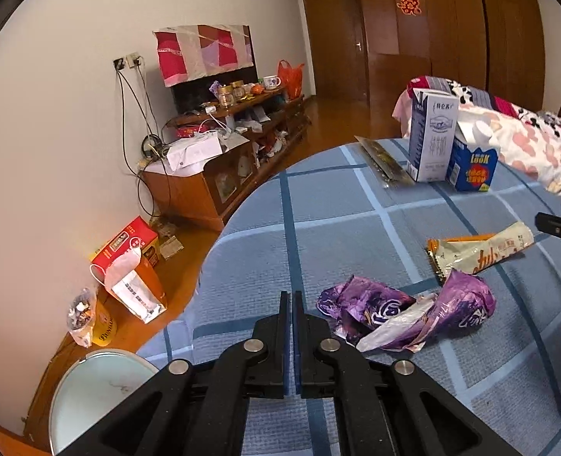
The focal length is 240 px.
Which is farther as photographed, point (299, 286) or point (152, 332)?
point (152, 332)

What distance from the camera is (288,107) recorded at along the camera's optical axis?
1.73 meters

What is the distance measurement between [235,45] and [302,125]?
38.53 inches

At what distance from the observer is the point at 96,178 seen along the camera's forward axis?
933 millimetres

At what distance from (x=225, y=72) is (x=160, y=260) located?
1.30 metres

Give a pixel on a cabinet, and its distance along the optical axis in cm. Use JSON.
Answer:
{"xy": [212, 179], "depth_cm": 109.1}

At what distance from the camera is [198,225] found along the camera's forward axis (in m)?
1.29

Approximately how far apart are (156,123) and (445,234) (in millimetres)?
1481

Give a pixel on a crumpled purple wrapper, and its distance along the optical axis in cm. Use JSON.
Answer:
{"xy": [405, 314], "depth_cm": 13.4}

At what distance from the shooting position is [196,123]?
1.22 m

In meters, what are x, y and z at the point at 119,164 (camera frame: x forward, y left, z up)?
(1.043, 0.866, 0.350)

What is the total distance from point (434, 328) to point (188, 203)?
122.6 centimetres

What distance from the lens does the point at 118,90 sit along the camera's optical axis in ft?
2.94

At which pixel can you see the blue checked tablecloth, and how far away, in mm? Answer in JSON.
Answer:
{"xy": [328, 202], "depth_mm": 282}

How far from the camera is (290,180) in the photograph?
12.81 inches

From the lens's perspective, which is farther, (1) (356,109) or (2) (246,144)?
(1) (356,109)

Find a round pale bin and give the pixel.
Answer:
(96, 388)

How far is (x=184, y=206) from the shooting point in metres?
1.21

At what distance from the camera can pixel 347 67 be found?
3.02m

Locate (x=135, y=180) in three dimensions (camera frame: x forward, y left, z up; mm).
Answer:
(1163, 822, 277)

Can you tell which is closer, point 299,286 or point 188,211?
point 299,286
